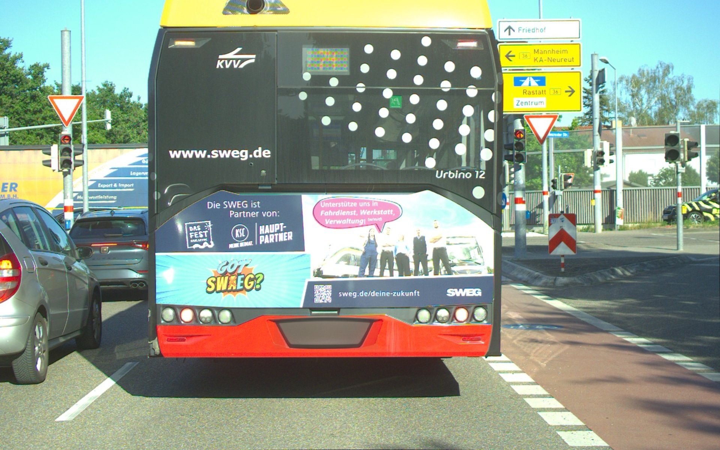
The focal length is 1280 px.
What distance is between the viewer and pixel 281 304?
9074 millimetres

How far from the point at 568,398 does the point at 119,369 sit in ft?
13.6

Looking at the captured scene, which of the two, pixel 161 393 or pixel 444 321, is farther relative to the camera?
pixel 161 393

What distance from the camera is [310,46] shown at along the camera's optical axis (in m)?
9.02

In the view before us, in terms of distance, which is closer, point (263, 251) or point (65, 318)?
point (263, 251)

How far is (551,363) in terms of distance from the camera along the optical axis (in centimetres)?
1212

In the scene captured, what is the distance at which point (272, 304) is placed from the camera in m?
9.07

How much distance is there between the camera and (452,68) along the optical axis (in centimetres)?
901

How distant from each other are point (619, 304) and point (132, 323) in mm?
7268

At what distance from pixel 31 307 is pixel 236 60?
2.96 metres

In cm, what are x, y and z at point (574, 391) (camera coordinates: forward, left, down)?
(1031, -174, 136)

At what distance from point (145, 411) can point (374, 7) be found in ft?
10.9

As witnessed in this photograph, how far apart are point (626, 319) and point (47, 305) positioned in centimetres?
844

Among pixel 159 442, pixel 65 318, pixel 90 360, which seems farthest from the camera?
pixel 90 360

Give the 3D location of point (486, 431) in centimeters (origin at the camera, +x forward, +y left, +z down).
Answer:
(863, -87, 141)

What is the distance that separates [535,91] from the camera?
101ft

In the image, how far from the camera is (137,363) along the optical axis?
1198 cm

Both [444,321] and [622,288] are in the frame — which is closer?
[444,321]

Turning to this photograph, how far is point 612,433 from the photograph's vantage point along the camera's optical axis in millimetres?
8503

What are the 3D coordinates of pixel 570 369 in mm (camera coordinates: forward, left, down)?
(11702, -1935, 1349)

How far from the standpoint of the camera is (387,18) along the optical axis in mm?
9070

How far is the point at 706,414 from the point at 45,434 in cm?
468

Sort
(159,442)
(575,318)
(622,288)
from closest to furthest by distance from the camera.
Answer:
(159,442)
(575,318)
(622,288)
